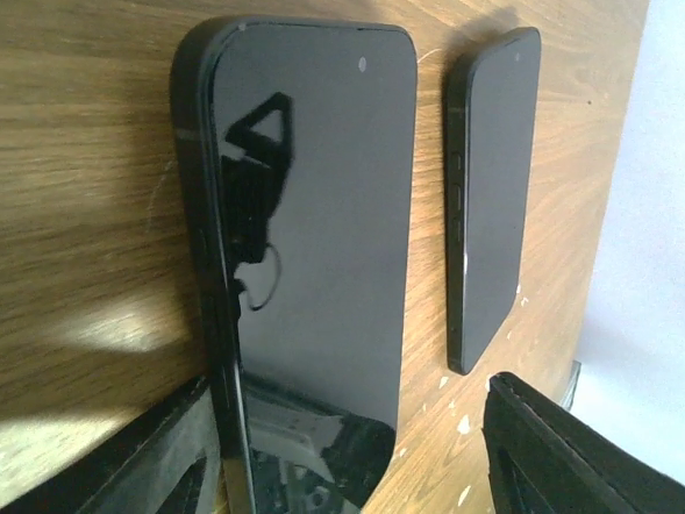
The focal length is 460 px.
Q1. am I lined up on the phone @ (492, 80) to within 1.4 inches
Answer yes or no.
A1. no

Q2. From the fingertips, how far forward (along the gripper axis) is the phone @ (492, 80), in inches? Leave out the unit.
A2. 3.7

